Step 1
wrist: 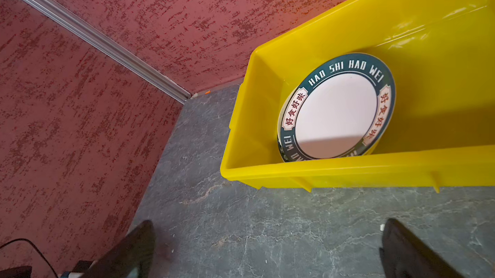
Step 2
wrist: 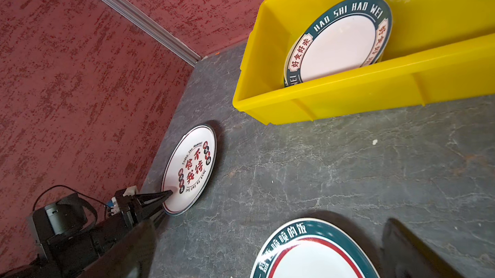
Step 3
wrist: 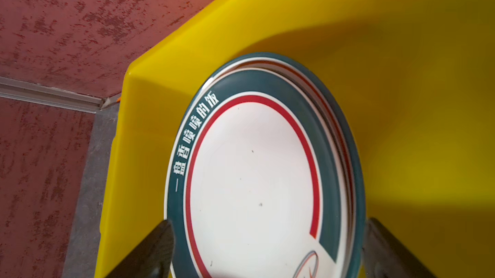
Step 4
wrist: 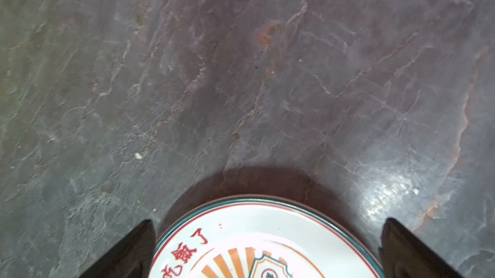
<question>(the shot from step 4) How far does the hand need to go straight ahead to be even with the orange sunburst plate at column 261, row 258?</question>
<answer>0.032 m</answer>
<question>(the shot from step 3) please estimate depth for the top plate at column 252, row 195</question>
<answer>0.176 m</answer>
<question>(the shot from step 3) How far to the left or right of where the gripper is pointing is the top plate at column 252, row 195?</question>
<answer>left: 0.010 m</answer>
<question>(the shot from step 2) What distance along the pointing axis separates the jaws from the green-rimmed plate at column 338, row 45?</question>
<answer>0.306 m</answer>
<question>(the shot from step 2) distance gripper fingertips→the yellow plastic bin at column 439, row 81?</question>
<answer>0.236 m</answer>
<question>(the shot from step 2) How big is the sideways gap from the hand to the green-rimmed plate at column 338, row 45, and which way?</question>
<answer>right: 0.115 m</answer>
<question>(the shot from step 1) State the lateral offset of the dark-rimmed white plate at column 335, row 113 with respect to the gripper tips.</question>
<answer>right: 0.099 m</answer>
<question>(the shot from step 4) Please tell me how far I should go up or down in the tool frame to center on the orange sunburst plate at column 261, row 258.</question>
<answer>down: 0.066 m</answer>
